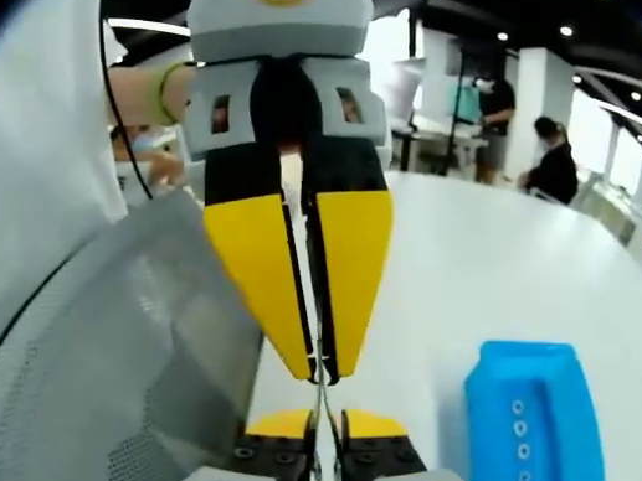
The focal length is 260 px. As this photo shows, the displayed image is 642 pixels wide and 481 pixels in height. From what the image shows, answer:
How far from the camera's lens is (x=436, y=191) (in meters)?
0.589

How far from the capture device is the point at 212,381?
186 millimetres

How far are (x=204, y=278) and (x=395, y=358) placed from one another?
190 millimetres

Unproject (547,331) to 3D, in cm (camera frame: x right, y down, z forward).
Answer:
(29.3, 10.3, 23.0)

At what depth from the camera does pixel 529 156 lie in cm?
261.0

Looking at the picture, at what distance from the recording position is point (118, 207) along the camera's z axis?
0.179 metres

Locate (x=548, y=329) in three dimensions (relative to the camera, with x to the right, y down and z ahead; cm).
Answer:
(29.9, 10.1, 23.3)

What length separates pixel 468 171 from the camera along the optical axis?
6.835 feet

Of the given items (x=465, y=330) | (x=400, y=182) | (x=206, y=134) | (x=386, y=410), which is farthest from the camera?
(x=400, y=182)

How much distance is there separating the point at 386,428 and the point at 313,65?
0.148 m

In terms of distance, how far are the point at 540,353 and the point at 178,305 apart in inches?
12.77

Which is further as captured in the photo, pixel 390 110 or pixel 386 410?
pixel 390 110

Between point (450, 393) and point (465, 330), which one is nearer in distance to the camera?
point (450, 393)

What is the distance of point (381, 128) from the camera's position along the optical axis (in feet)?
0.287

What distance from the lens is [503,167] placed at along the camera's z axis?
316.6cm

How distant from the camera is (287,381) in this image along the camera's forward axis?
201mm

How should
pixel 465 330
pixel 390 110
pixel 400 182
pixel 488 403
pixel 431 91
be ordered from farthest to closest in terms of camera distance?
pixel 431 91 → pixel 390 110 → pixel 400 182 → pixel 465 330 → pixel 488 403

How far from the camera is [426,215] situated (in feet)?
1.564

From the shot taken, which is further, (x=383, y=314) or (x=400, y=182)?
(x=400, y=182)

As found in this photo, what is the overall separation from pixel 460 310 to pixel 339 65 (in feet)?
0.922

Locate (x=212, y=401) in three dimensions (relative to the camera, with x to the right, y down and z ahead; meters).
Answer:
(-0.093, 0.131, 0.177)

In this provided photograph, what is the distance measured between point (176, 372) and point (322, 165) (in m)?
0.187

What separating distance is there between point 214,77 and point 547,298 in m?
0.453
